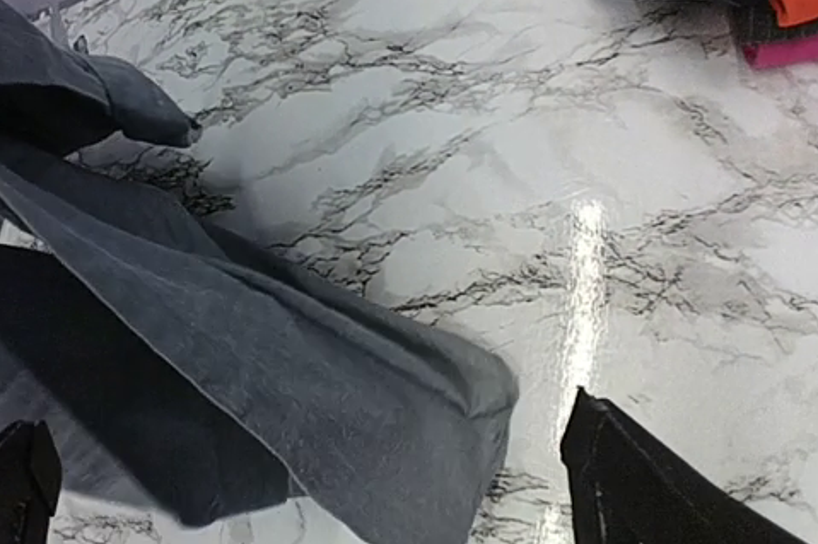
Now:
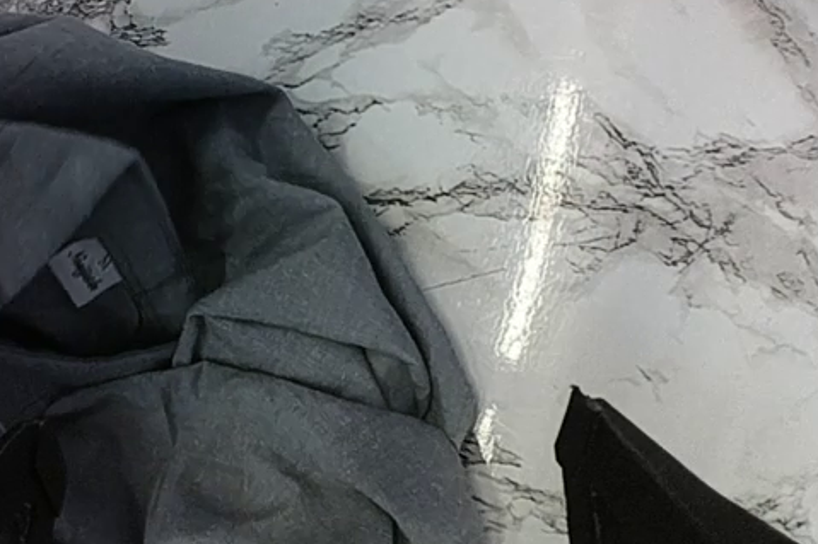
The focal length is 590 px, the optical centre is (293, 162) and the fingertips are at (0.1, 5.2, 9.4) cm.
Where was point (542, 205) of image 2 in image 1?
[534, 289]
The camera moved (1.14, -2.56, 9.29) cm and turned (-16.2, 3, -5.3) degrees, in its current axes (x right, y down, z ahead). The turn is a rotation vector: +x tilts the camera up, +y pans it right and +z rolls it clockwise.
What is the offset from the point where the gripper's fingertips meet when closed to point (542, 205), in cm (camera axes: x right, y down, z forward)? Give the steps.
In image 1: (534, 289)
Lens distortion: too large to triangulate
Estimated depth: about 24.2 cm
Right of the camera: about 10.9 cm
Down from the camera: about 1.9 cm
Offset = (right, down, depth) - fingertips = (10.9, 1.9, 24.2) - (0.1, 5.2, 9.4) = (10.8, -3.3, 14.8) cm
Between the fingers? no
